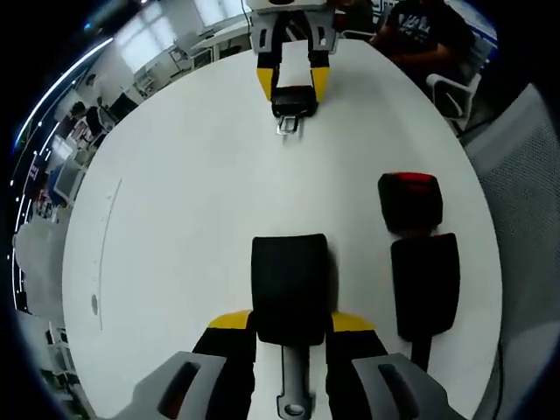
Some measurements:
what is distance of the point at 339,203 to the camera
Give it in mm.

Approximately 151 mm.

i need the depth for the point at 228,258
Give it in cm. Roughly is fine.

I'd estimate 15 cm.

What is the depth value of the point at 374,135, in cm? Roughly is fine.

It's roughly 17 cm from the lens.

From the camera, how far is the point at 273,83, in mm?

That's 183 mm.

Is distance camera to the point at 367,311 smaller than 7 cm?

No.

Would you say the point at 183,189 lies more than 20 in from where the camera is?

No.

